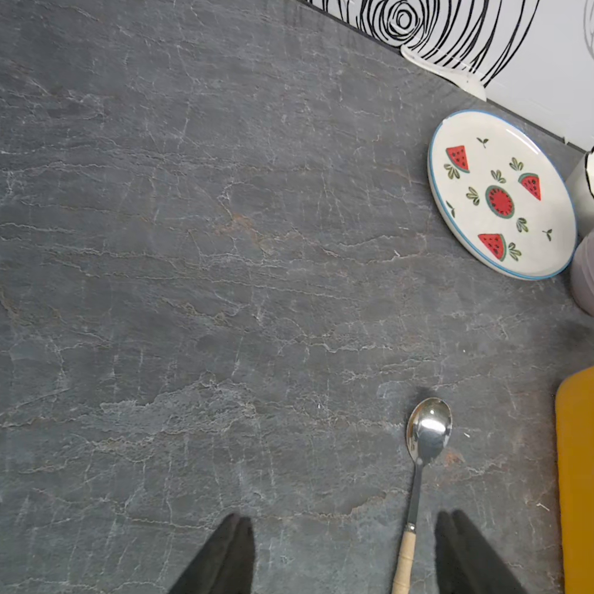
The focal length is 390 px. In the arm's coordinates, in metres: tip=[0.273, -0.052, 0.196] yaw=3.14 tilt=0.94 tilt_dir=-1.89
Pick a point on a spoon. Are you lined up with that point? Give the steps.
Spoon: at (431, 416)
Going straight down, the gripper lands at: (229, 501)
Offset right in the image ≈ 0.160 m
Offset up in the image ≈ 0.058 m
Image right, in the arm's axes = (cos(yaw), sin(yaw)) = (cos(3.14), sin(3.14)) = (-1.000, 0.002)
Image up, in the arm's axes = (-sin(yaw), cos(yaw)) = (-0.002, -1.000)
Move = offset right * image right + offset up * image up = 0.160 * (-1.000, 0.002) + 0.058 * (-0.002, -1.000) = (-0.160, -0.058) m
Goal = tip + move = (0.273, -0.052) + (-0.160, -0.058) = (0.113, -0.110) m
Length of the move = sqrt((-0.160)^2 + (-0.058)^2) = 0.170 m
Lined up (within 0.02 m)? 0.170 >= 0.02, so no
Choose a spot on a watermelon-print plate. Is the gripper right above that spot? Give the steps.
Watermelon-print plate: at (502, 199)
Going straight down, the gripper lands at: (229, 501)
Offset right in the image ≈ 0.275 m
Offset up in the image ≈ 0.290 m
Image right, in the arm's axes = (cos(yaw), sin(yaw)) = (cos(3.14), sin(3.14)) = (-1.000, 0.002)
Image up, in the arm's axes = (-sin(yaw), cos(yaw)) = (-0.002, -1.000)
Move = offset right * image right + offset up * image up = 0.275 * (-1.000, 0.002) + 0.290 * (-0.002, -1.000) = (-0.276, -0.289) m
Goal = tip + move = (0.273, -0.052) + (-0.276, -0.289) = (-0.003, -0.341) m
Length of the move = sqrt((-0.276)^2 + (-0.289)^2) = 0.400 m
Lined up (within 0.02 m)? 0.400 >= 0.02, so no
